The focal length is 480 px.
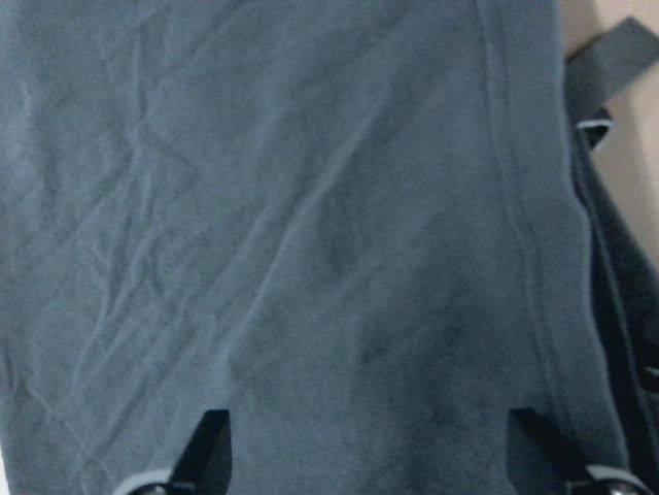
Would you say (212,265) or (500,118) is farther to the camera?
(212,265)

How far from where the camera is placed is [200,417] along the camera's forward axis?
20.9cm

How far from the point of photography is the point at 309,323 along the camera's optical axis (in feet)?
0.606

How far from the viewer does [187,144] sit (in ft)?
0.705

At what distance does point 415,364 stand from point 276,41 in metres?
0.139

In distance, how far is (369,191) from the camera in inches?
7.05

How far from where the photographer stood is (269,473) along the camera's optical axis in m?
0.190

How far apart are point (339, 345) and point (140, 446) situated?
0.120 meters

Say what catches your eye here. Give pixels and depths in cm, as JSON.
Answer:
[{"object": "clothes", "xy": [330, 237], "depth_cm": 18.1}]

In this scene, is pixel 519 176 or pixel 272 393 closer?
pixel 519 176

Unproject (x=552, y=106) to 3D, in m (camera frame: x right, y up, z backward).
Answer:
(0.070, 0.044, -0.149)

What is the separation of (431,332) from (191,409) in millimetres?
115

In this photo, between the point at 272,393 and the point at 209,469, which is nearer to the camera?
the point at 209,469

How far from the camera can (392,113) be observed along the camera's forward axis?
0.176m

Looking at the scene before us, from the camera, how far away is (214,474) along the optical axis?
0.129 metres

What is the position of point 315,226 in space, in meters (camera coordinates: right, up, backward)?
(-0.006, 0.008, -0.183)

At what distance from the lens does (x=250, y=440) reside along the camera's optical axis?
193 millimetres

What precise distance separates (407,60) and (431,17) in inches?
0.67
